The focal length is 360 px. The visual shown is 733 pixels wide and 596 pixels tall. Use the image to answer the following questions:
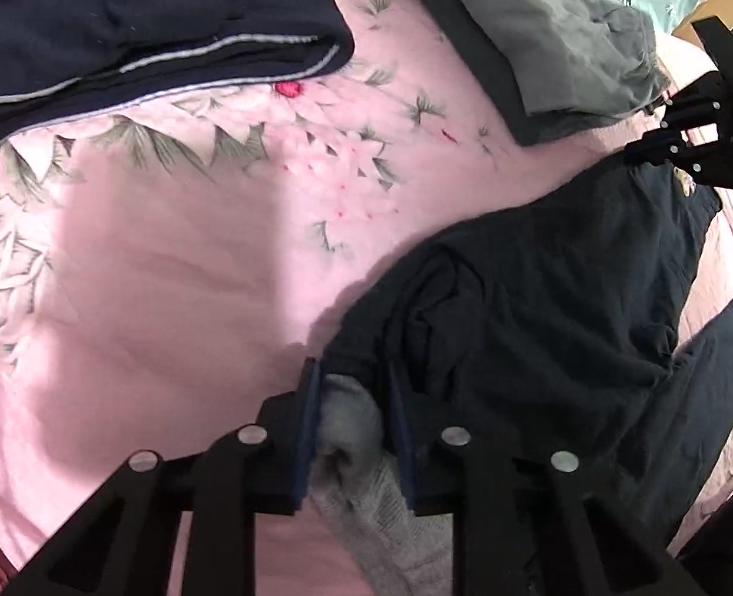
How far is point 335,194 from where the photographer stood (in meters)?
0.155

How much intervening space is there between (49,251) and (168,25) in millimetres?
106

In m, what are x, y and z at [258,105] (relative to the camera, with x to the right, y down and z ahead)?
(-0.050, -0.090, 0.149)

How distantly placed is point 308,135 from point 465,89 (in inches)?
4.45

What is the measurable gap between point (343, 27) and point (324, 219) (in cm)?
9.7

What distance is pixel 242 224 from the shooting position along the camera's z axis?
13.6 centimetres

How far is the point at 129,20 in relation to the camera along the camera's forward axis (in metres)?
0.094

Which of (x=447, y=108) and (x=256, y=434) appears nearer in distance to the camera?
(x=256, y=434)

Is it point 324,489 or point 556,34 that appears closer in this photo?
point 324,489

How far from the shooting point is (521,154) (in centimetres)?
21.5

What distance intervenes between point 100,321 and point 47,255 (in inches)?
1.49

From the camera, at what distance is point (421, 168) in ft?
0.583

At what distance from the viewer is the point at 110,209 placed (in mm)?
115

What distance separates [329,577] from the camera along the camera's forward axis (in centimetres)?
11.3

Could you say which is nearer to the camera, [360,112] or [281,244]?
[281,244]

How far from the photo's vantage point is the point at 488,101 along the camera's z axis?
20.2 cm

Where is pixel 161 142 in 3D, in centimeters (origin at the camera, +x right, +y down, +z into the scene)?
(-8.7, -6.6, 12.8)
